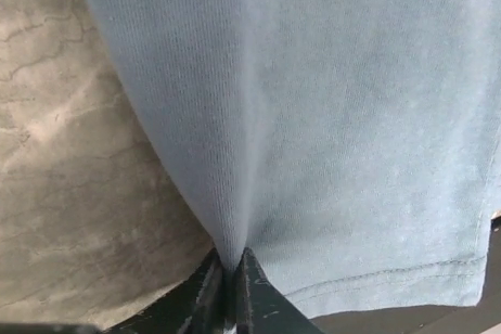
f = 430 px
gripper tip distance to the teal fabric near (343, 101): 64 mm
